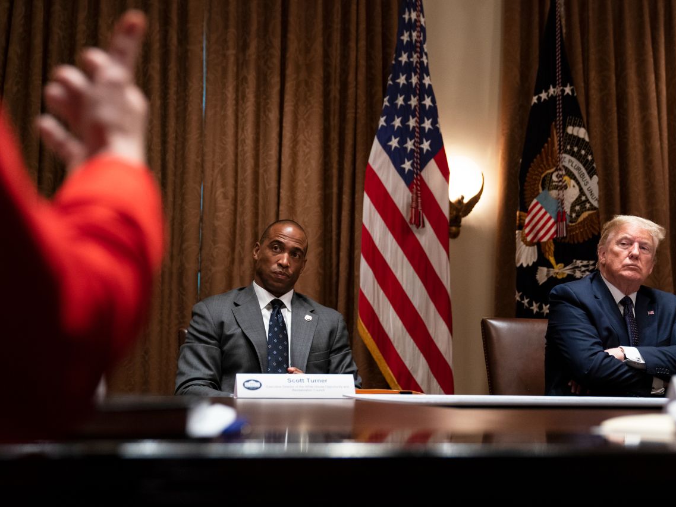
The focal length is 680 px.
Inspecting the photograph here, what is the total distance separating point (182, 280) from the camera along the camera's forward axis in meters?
4.34

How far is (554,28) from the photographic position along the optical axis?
4480mm

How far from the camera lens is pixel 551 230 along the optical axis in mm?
4174

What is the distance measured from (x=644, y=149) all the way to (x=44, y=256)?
4.93 meters

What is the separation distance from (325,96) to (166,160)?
115 cm

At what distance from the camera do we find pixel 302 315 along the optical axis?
11.2 feet

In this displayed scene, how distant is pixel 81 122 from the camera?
55 cm

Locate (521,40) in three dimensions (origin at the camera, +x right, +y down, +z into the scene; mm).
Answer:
(1308, -1515, 4795)

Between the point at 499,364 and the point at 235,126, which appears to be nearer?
the point at 499,364

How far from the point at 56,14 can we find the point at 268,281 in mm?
2348

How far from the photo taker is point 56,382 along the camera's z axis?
0.44 metres

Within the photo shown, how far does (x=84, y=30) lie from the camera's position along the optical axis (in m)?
4.37

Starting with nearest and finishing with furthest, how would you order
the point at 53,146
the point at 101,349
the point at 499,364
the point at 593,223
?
the point at 101,349
the point at 53,146
the point at 499,364
the point at 593,223

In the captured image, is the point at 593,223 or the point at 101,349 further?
the point at 593,223

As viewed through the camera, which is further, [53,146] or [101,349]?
[53,146]

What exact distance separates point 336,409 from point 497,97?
3.93 m

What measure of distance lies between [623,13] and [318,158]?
2456mm

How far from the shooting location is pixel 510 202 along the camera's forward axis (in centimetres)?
467

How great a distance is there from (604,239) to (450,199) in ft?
4.95

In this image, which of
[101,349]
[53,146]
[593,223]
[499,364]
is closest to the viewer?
[101,349]

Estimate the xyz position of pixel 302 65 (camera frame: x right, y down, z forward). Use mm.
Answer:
(-241, -1273, 4580)

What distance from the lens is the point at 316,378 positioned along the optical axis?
6.58ft

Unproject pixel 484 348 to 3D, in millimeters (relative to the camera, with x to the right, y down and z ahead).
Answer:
(707, 458, 3248)
